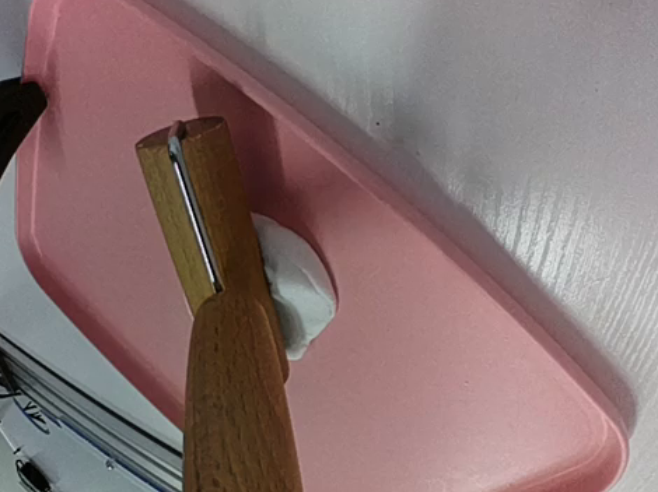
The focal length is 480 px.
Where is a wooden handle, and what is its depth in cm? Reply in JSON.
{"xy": [241, 463], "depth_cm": 9.3}
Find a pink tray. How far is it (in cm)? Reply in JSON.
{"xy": [443, 418], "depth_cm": 18.2}
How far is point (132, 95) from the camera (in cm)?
18.3
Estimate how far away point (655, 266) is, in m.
0.106
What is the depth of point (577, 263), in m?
0.121
